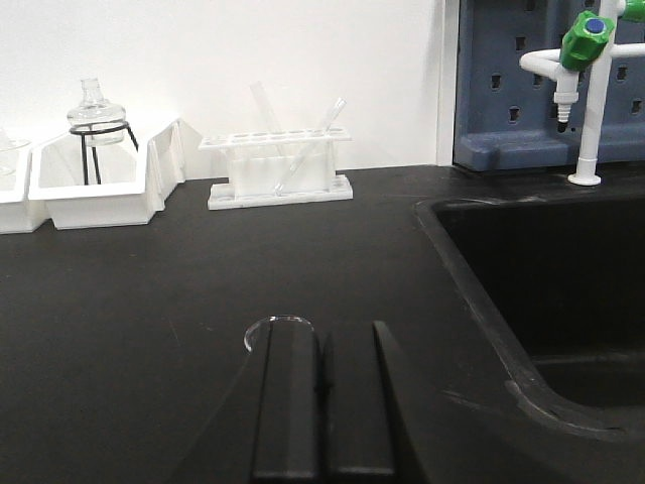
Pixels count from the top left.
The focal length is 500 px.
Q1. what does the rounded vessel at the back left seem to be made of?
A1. clear glass, by the look of it

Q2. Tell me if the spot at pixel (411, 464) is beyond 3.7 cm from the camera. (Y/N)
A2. Y

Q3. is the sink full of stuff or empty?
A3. it looks empty from here, though the bottom of it isn't in view.

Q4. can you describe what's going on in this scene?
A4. it looks like a lab bench with a dark top, seen from just above a dark gripper. along the back there are white trays, a glass vessel on a stand and a white rack holding clear tubes or rods. on the right there's a sink with a white tap that has a green knob, in front of a blue-grey pegboard.

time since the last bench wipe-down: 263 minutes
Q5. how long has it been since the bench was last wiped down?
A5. 263 minutes

